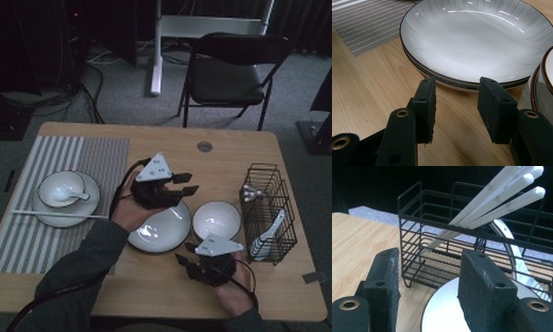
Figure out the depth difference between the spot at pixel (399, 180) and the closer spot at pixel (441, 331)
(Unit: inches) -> 45.3 inches
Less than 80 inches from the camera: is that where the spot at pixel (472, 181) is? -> yes
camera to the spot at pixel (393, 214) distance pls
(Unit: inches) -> 60.9 inches
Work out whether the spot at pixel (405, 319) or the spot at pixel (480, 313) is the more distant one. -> the spot at pixel (405, 319)
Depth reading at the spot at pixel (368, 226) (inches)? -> 19.7 inches
